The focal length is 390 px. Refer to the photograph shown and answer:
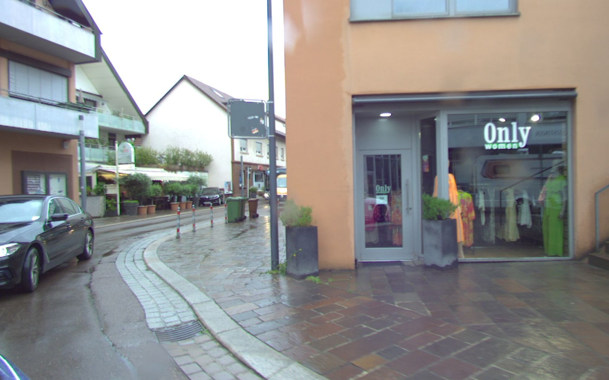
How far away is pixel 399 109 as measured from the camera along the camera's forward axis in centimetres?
658

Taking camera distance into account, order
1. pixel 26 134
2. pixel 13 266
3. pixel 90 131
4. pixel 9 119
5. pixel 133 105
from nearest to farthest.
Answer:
1. pixel 13 266
2. pixel 9 119
3. pixel 26 134
4. pixel 90 131
5. pixel 133 105

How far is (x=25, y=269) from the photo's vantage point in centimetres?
605

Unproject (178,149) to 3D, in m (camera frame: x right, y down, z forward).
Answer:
(-11.25, -3.50, 35.68)

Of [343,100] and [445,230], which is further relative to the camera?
[343,100]

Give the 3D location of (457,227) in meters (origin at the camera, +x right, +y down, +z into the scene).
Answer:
(2.48, 0.59, 6.17)

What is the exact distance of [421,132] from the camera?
700 centimetres

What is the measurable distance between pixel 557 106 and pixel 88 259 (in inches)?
392

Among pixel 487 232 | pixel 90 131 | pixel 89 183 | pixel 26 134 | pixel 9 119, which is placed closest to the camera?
pixel 487 232

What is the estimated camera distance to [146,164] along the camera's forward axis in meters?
29.3

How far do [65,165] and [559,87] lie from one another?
19.4 m

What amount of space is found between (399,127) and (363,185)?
125 cm

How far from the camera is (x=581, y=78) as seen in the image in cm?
616

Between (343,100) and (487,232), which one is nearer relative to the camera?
(343,100)

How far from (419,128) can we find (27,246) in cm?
665

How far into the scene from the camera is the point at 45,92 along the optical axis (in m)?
17.7

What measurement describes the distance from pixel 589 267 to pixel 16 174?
1925 cm

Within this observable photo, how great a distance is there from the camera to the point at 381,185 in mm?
7096

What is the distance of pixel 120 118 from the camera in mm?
33447

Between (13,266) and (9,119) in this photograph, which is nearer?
(13,266)

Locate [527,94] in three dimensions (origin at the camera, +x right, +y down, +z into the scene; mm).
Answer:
(3648, -1515, 6145)

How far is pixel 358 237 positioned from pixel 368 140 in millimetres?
1794

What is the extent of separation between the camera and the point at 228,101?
21.7 ft
